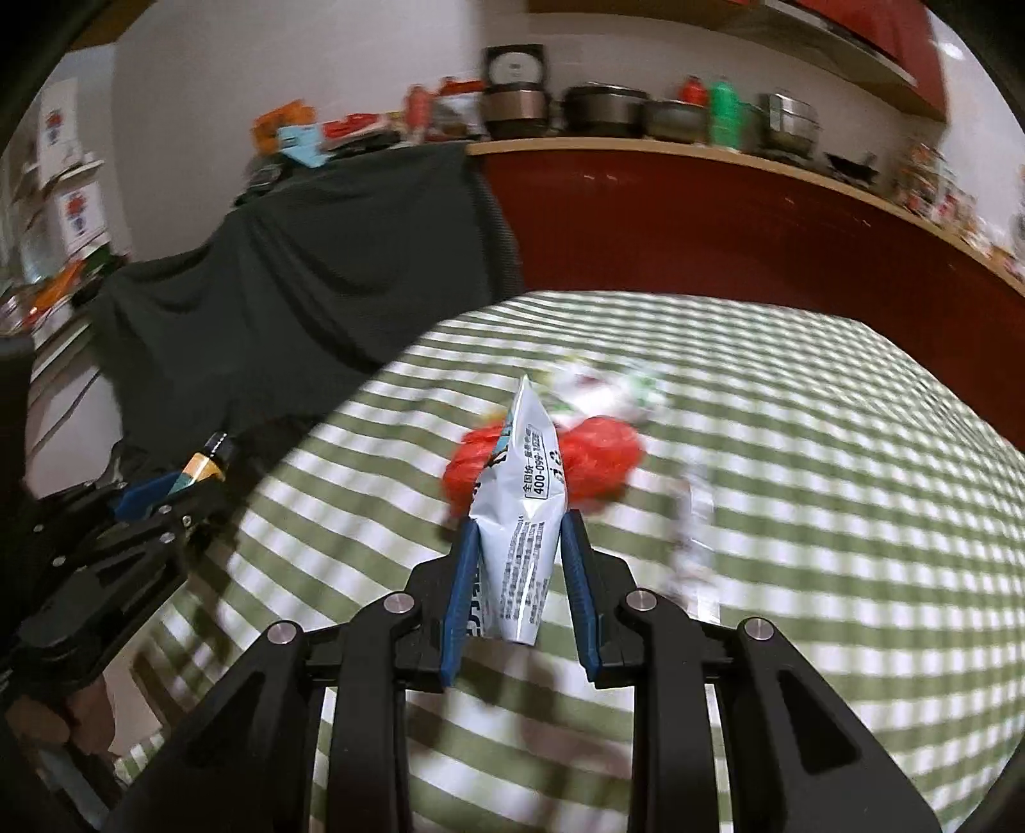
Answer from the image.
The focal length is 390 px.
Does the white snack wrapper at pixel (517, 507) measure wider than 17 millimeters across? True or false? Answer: True.
